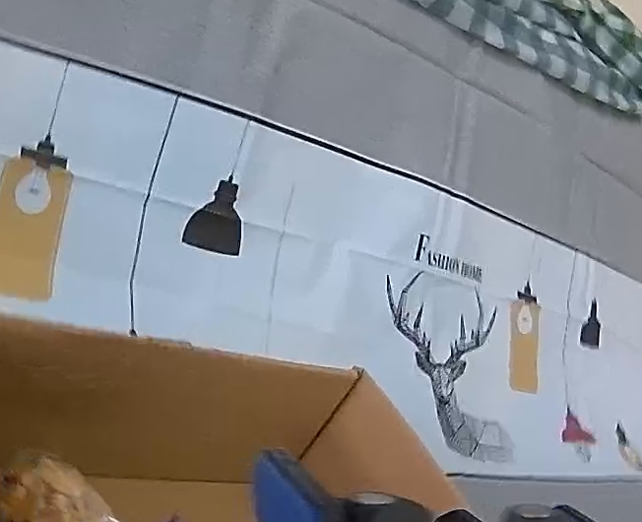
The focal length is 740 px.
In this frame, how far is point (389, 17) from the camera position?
2.347 feet

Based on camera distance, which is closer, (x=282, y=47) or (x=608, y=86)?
(x=282, y=47)

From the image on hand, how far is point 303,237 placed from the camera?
69.8 cm

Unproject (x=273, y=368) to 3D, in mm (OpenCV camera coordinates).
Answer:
(-27, 62, 421)

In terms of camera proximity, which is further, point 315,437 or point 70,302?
point 70,302

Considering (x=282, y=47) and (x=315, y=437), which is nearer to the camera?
(x=315, y=437)

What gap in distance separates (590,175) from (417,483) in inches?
27.34

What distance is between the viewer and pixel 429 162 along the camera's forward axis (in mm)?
783

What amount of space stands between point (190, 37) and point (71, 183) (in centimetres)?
16.1

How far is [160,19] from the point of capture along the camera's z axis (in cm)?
57.5

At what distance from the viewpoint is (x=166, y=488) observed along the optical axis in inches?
16.97

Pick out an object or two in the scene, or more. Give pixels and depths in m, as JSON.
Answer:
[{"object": "deer-print cloth", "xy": [43, 178], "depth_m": 0.548}, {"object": "open cardboard box", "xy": [143, 397], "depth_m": 0.386}]

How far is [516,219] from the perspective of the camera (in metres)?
0.887

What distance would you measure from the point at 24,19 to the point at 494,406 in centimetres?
64.1

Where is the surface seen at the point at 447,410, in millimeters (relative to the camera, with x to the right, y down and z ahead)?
(141, 157, 775)

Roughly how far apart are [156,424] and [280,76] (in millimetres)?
367

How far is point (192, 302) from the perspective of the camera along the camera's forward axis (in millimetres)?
631

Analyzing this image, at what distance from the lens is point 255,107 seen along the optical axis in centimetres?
64.6
